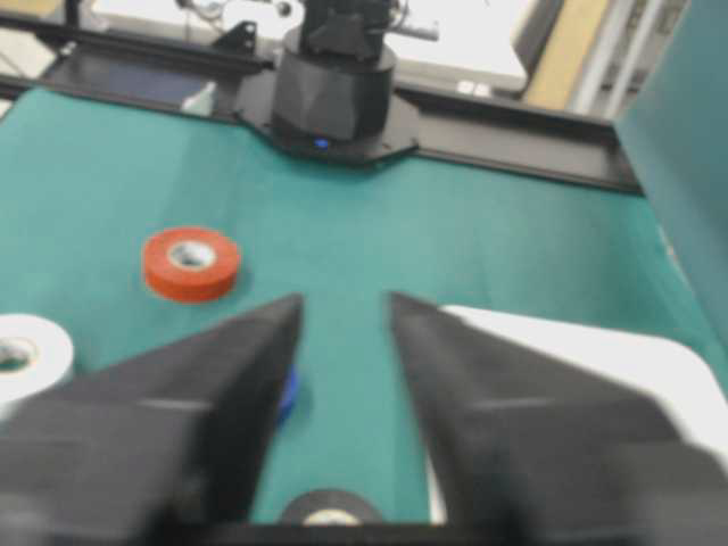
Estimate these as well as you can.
Looking through the camera, the spot at pixel column 403, row 402 is about 518 mm away.
In this photo, of the spot at pixel column 520, row 463 and the spot at pixel column 225, row 379, the more distant one is the spot at pixel column 225, row 379.
Between the spot at pixel column 168, row 24 and the spot at pixel column 478, row 491, the nearer to the camera turns out to be the spot at pixel column 478, row 491.
The range from the camera to the spot at pixel column 653, row 22 is 2642 mm.
Looking through the camera, the spot at pixel column 436, row 448 is about 123 mm away.
The direct distance between the spot at pixel column 478, row 491 and the spot at pixel column 436, row 448 works out to 23 mm.
Measured point to point, the spot at pixel column 225, row 379 and the spot at pixel column 168, row 24 are 1000 mm apart.
